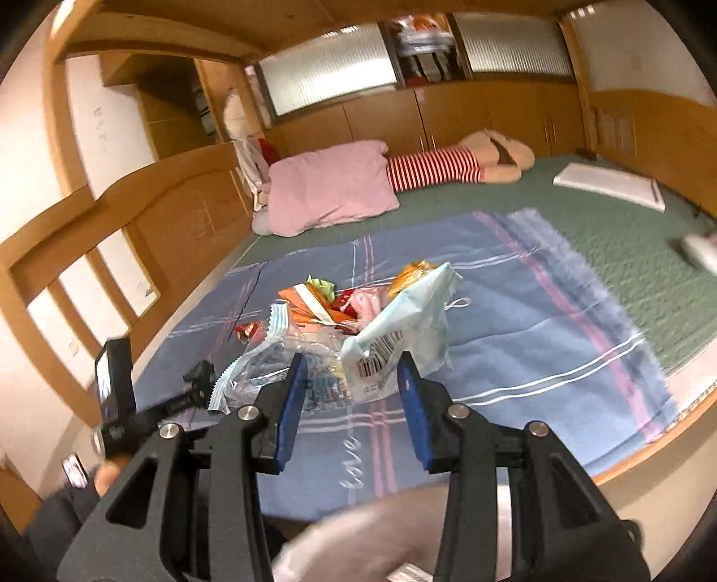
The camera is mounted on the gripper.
The surface at (222, 181) and the surface at (166, 395) are 882 mm apart.
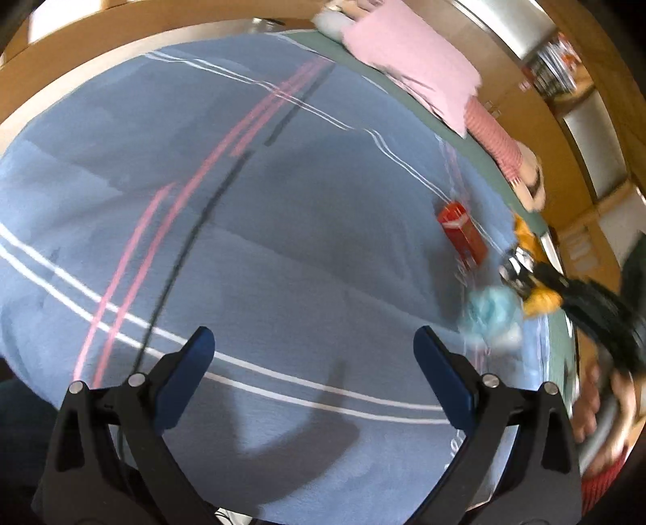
The surface at (175, 297) and the surface at (136, 99) are 222 mm apart.
